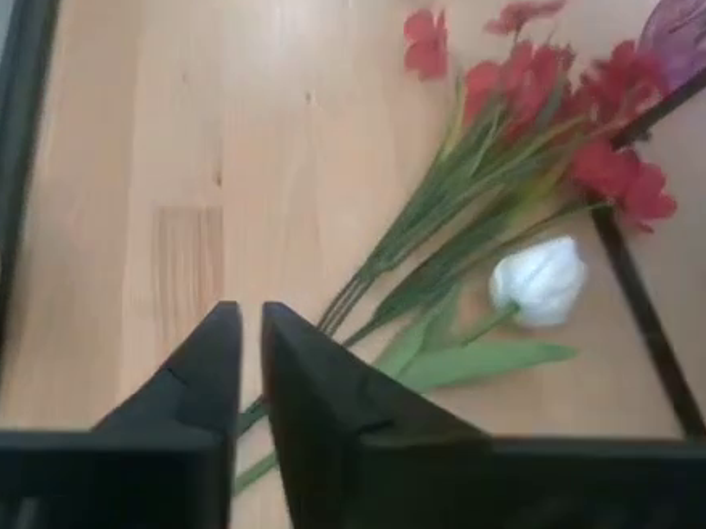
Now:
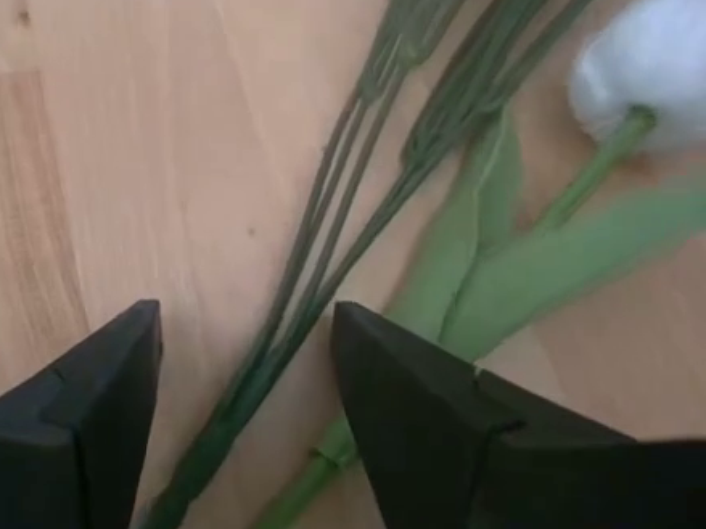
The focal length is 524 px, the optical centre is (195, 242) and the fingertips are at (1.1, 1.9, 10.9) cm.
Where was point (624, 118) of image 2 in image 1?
[509, 307]
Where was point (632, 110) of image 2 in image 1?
[511, 302]
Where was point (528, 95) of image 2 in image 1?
[472, 278]
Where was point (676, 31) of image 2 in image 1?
[534, 273]
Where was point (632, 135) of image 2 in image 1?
[506, 314]
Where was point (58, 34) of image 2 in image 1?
[234, 194]
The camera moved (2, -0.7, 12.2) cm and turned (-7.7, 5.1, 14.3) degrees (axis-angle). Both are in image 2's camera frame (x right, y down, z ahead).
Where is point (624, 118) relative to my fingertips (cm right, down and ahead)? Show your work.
Match in image 1: (509, 307)
Lens distortion: small
With the camera's turn undone = (509, 307) rotated by (7.7, -5.1, -14.3) degrees = (447, 165)
Shift in x = 447 − 624 = -177 px
Pixels from centre = 447 − 195 = 252 px
Depth = (focal length × move right − pixels from centre × move ahead) / shift = (524 × 2 − 252 × 12.2) / (-177) = (1048 − 3074.4) / (-177) = -2026.4 / (-177) = 11.4 cm
Right of the camera ≈ 9.5 cm
Down from the camera ≈ -2.7 cm
Offset = (right, down, depth) − fingertips = (9.5, -2.7, 11.4) − (1.1, 1.9, 10.9) = (8.4, -4.6, 0.5) cm
Would closing now pinch that exact spot? no
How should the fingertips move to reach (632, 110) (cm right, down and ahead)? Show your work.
Match in image 1: (511, 302)
Lens distortion: small
With the camera's turn undone = (511, 302) rotated by (7.7, -5.1, -14.3) degrees = (448, 160)
Shift in x = 448 − 632 = -184 px
Pixels from centre = 448 − 195 = 253 px
Depth = (focal length × move right − pixels from centre × move ahead) / shift = (524 × 2 − 253 × 12.2) / (-184) = (1048 − 3086.6) / (-184) = -2038.6 / (-184) = 11.1 cm
Right of the camera = (x − centre x) × depth / focal length = (632 − 195) × 11.1 / 524 = 9.3 cm
Down from the camera = (y − centre y) × depth / focal length = (110 − 242) × 11.1 / 524 = -2.8 cm
Offset = (right, down, depth) − fingertips = (9.3, -2.8, 11.1) − (1.1, 1.9, 10.9) = (8.2, -4.7, 0.2) cm
Would closing now pinch that exact spot? no
